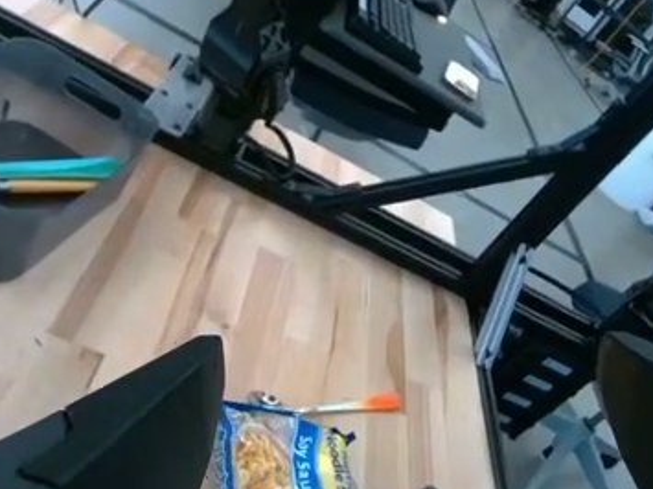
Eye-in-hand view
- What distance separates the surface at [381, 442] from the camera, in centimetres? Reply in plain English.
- From the viewpoint of this photo, the surface at [381, 442] is 51.3 centimetres away.
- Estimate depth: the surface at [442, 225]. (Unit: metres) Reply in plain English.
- The depth of the surface at [442, 225] is 0.853 metres.
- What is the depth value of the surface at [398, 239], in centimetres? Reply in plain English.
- Measured from the camera, the surface at [398, 239] is 74.9 centimetres away.
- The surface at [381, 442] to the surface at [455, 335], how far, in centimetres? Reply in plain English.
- Straight-line distance, the surface at [381, 442] to the surface at [455, 335]: 21.0 centimetres.
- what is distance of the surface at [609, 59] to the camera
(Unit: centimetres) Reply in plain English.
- In camera coordinates, the surface at [609, 59] has a depth of 534.8 centimetres.
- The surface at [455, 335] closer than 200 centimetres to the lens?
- Yes
